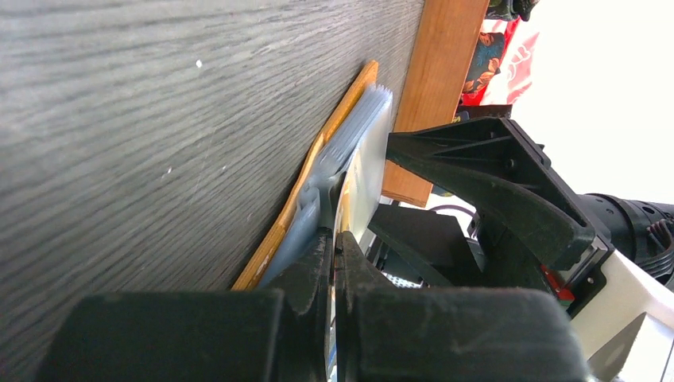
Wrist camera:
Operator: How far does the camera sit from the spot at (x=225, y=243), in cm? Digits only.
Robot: 9.4
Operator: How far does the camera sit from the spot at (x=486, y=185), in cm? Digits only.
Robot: 16.2
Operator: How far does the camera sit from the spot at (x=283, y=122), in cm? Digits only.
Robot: 10.5
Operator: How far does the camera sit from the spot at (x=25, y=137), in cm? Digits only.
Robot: 4.1
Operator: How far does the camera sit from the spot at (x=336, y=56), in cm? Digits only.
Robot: 13.0
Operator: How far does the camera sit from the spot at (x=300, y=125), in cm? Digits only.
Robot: 11.7
